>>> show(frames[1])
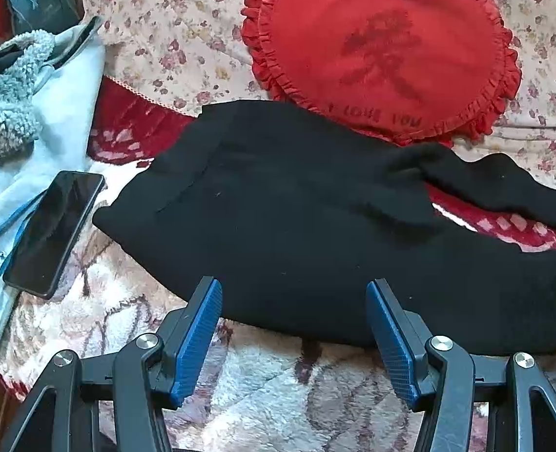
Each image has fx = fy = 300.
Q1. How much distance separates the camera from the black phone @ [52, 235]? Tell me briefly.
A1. Around 0.250 metres.

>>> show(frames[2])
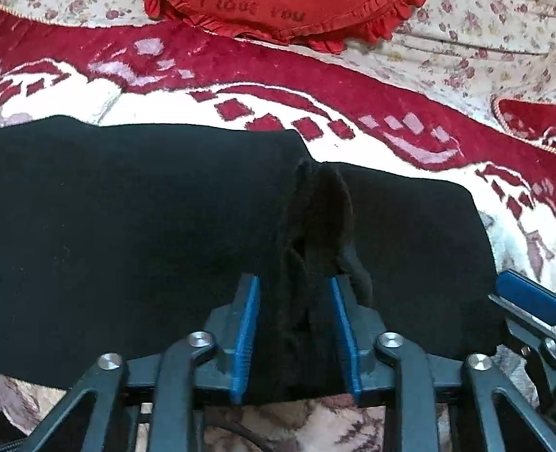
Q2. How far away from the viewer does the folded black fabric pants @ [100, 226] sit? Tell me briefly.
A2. It's roughly 0.136 metres from the lens.

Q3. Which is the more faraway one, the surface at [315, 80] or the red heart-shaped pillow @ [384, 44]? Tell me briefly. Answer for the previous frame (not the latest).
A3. It would be the surface at [315, 80].

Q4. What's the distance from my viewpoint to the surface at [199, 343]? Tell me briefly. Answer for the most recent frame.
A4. I'd say 0.078 metres.

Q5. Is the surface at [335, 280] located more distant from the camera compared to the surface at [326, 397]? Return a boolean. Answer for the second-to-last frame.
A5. true

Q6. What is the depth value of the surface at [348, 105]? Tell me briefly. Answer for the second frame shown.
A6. It's about 0.248 metres away.

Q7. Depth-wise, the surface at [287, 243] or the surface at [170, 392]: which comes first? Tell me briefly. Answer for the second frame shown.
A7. The surface at [170, 392] sits closer.

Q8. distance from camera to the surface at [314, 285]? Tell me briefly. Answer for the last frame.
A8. The surface at [314, 285] sits about 0.138 metres away.

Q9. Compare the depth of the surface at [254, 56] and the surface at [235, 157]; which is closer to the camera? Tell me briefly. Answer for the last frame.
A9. The surface at [235, 157], by the look of it.

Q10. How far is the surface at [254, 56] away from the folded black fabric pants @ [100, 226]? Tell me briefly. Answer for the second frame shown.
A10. Approximately 0.215 metres.

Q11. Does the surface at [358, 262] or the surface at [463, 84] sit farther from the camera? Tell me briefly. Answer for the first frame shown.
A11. That's the surface at [463, 84].

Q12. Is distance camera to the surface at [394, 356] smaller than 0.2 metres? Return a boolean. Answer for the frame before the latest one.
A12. true

